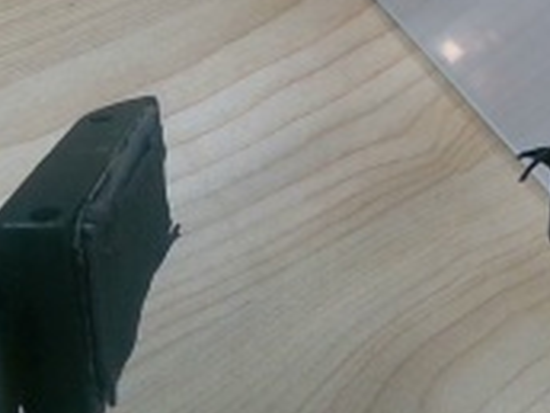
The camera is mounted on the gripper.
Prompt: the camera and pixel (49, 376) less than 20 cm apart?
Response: yep

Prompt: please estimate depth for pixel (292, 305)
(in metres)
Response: Pixel (292, 305) sits about 0.167 m away.

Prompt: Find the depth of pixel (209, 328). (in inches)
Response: 6.4 in, roughly.

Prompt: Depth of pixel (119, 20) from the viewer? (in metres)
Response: It's roughly 0.202 m from the lens.

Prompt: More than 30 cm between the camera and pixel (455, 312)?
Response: nope

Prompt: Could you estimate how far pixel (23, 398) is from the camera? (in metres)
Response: Estimated at 0.082 m.

